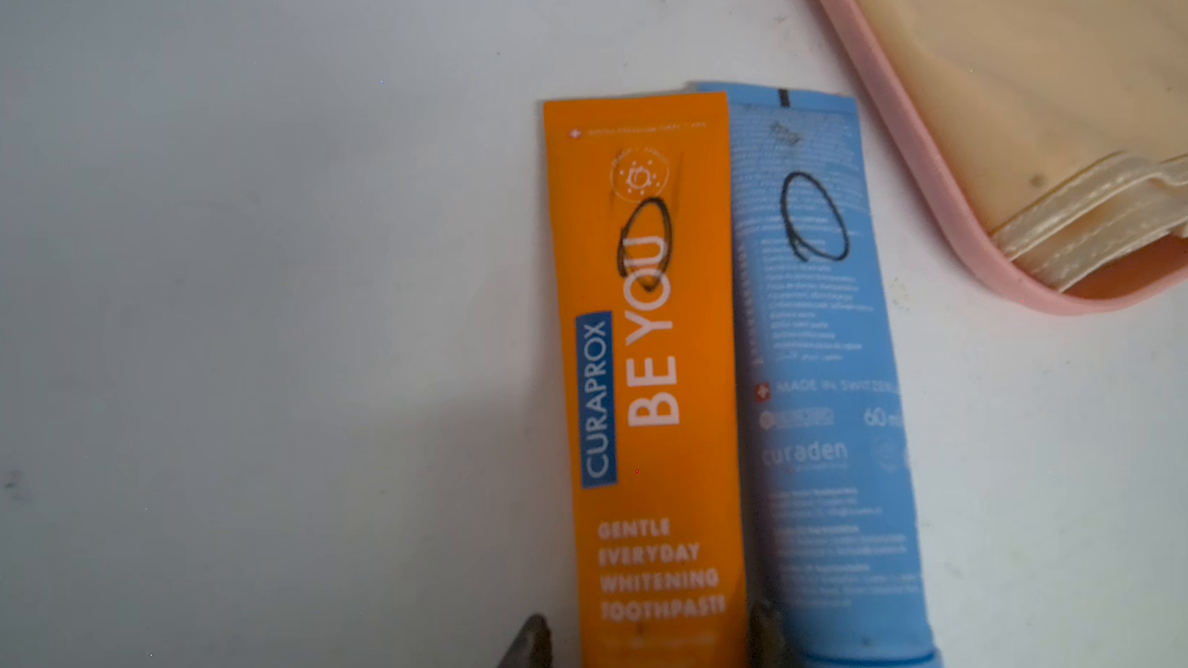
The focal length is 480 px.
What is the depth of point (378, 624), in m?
0.096
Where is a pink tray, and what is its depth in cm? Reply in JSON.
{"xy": [1174, 258], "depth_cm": 13.0}
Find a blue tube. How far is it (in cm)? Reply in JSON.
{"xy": [825, 453], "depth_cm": 9.3}
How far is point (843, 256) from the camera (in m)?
0.109
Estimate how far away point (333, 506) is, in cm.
9.9
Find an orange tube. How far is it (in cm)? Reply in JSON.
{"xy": [638, 154], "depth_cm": 11.1}
